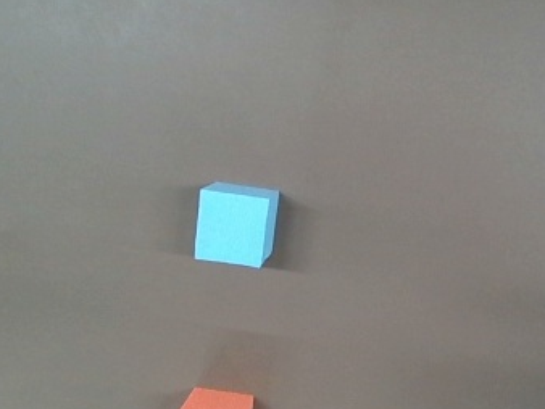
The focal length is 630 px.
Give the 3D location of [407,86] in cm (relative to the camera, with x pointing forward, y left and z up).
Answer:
(55.5, -12.0, 10.5)

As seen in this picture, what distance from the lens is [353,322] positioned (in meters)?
0.59

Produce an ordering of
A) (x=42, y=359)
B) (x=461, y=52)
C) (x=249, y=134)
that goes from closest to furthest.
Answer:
(x=461, y=52) → (x=249, y=134) → (x=42, y=359)

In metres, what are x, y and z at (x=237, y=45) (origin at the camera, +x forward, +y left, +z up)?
(0.573, 0.029, 0.140)

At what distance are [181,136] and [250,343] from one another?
0.685ft

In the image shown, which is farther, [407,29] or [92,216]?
[92,216]

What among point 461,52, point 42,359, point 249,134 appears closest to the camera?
point 461,52

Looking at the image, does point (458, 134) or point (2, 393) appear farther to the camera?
point (2, 393)

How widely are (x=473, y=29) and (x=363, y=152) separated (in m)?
0.14

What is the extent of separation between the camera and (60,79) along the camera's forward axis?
23.63 inches

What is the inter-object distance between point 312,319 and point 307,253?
0.07 m

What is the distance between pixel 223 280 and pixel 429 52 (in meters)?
0.28

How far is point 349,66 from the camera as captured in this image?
560mm

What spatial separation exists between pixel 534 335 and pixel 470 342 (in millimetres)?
62

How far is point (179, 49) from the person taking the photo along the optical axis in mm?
581

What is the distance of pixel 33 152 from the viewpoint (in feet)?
2.01

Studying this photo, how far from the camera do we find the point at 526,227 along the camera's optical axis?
1.821 ft

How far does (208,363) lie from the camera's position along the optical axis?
2.034 ft

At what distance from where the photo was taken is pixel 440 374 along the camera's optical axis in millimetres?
586

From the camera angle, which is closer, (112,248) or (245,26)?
(245,26)

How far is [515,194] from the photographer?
553 mm

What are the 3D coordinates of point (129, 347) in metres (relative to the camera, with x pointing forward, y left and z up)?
(0.629, 0.140, -0.142)

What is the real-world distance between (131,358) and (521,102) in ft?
1.46
